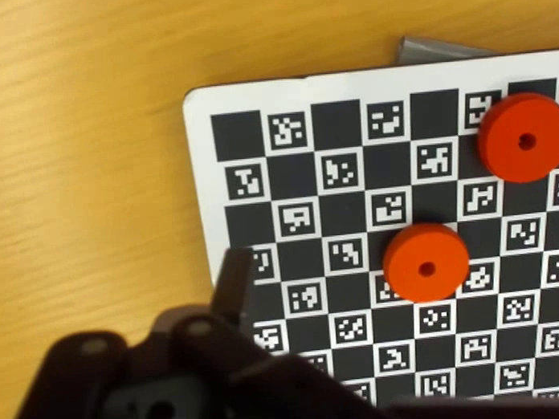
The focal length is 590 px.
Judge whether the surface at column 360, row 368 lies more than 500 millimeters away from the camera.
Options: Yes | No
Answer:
No
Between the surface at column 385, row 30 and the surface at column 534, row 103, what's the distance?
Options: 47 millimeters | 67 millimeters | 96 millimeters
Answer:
67 millimeters
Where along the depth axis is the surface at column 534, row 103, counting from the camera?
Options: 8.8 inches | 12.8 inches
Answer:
8.8 inches
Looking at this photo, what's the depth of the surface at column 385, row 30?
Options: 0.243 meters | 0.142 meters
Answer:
0.243 meters
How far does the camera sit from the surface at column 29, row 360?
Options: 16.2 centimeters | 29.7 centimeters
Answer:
29.7 centimeters
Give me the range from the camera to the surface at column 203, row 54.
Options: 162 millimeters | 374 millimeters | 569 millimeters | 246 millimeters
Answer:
246 millimeters
